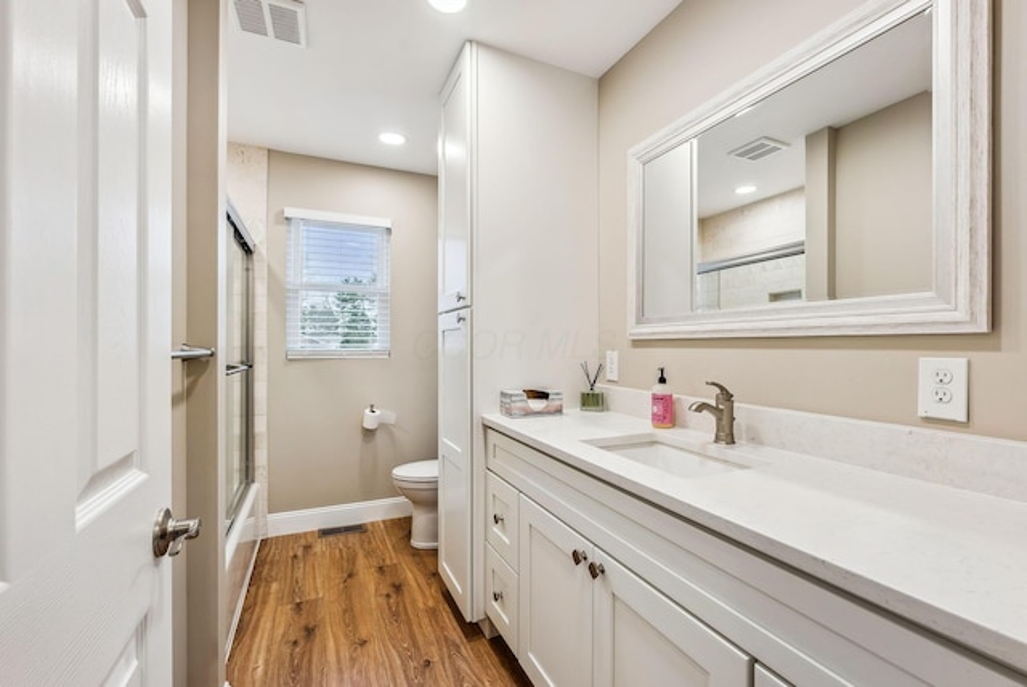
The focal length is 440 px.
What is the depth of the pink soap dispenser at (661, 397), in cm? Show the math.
Edge pixels: (663, 366), (663, 428)
Actual size ≈ 21.8 cm
Apparent size = 428 - 366 = 62 px
Depth = focal length * actual size / apparent size = 440 * 21.8 / 62 = 154.7 cm
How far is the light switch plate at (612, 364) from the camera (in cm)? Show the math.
Edge pixels: (612, 350), (612, 382)
Actual size ≈ 14.1 cm
Apparent size = 382 - 350 = 32 px
Depth = focal length * actual size / apparent size = 440 * 14.1 / 32 = 193.9 cm
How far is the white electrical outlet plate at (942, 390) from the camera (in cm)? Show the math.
Edge pixels: (942, 357), (942, 420)
Actual size ≈ 13.2 cm
Apparent size = 420 - 357 = 63 px
Depth = focal length * actual size / apparent size = 440 * 13.2 / 63 = 92.2 cm
